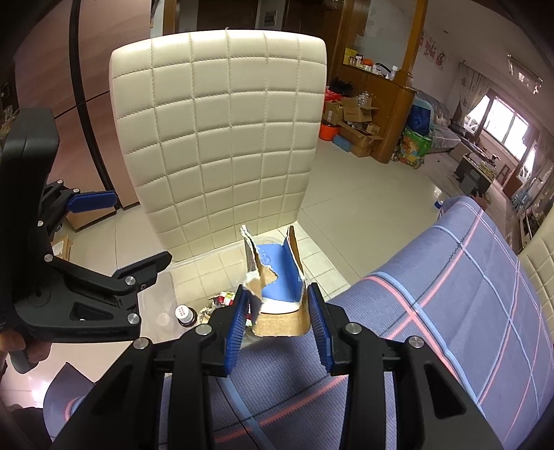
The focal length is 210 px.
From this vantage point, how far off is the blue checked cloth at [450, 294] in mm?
Maybe 175 millimeters.
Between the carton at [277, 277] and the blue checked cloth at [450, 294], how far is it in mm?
207 millimeters
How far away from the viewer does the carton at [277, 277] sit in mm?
Around 131 millimeters.
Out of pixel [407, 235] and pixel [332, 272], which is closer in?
Should be pixel [332, 272].
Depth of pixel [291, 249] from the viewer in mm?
Close to 144 millimeters.
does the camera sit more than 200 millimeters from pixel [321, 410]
no
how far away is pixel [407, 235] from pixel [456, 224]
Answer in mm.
1266 millimeters
